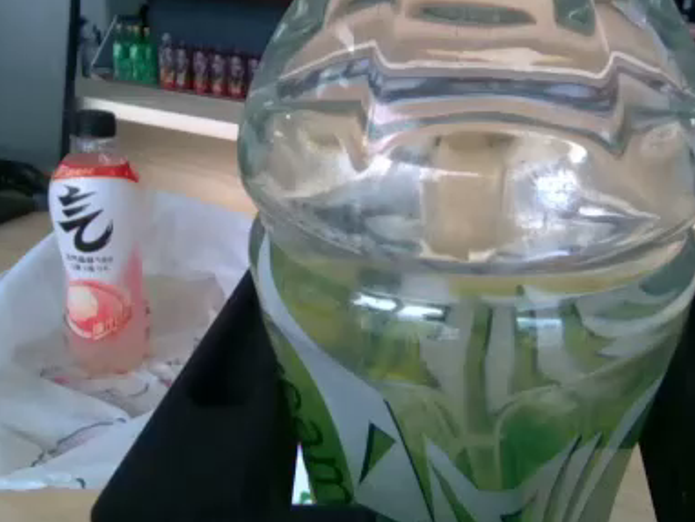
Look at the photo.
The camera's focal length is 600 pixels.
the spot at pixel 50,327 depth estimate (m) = 0.524
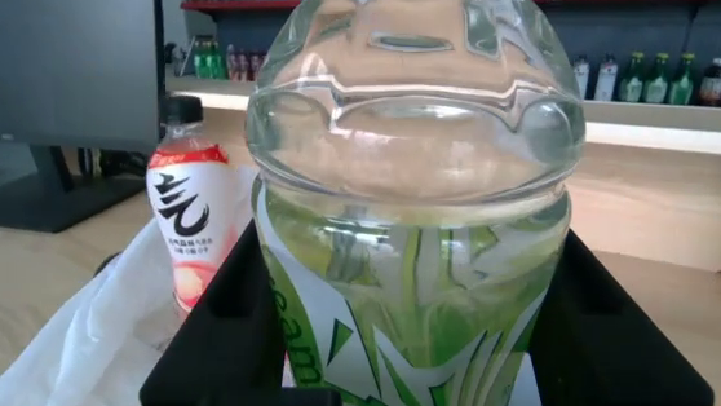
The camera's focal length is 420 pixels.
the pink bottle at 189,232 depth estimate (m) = 0.323
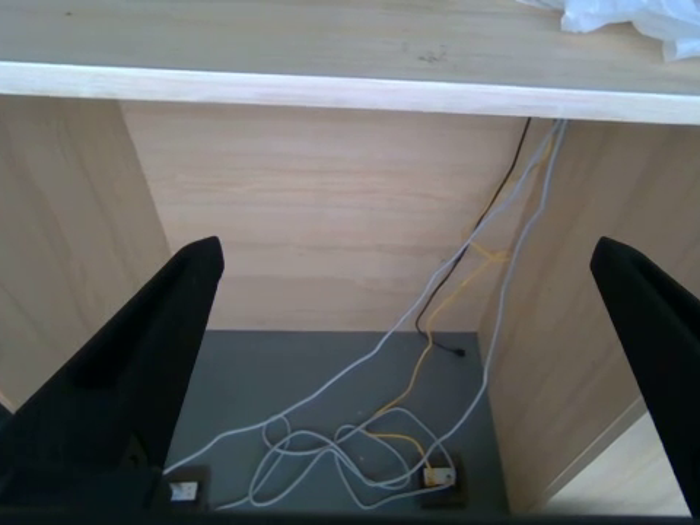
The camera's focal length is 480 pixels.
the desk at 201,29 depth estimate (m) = 0.316
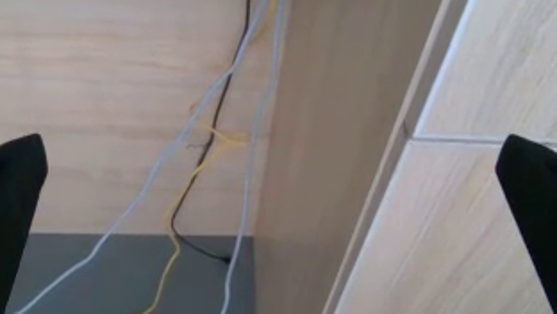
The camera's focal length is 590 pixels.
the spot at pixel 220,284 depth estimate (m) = 1.196
